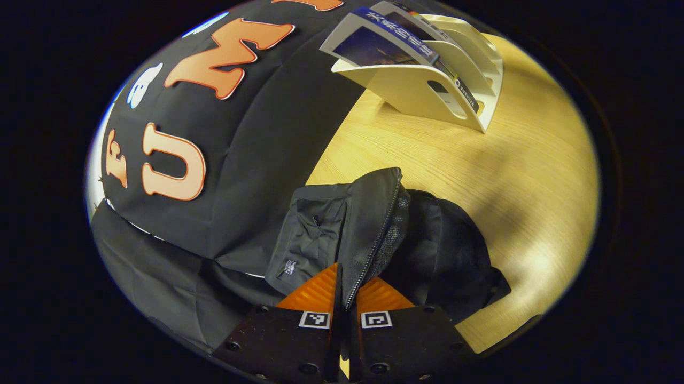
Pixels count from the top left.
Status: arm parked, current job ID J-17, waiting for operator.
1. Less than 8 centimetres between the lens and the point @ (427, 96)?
No.
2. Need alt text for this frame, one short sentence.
Fisheye view of a gripper with orange fingertips in front of a black zippered bag.
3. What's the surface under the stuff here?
A light wood-grain tabletop.
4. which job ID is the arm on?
Job J-17.
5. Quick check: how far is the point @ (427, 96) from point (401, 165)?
Roughly 15.6 centimetres.
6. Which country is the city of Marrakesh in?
Marrakesh is in Morocco.
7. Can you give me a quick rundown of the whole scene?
A gripper with orange fingertips and square black-and-white markers is pointed at a black fabric bag with a zipper. Behind it, a cream-coloured holder with printed items stands on a pale wood surface. To the left there's black fabric with large orange letters on it.
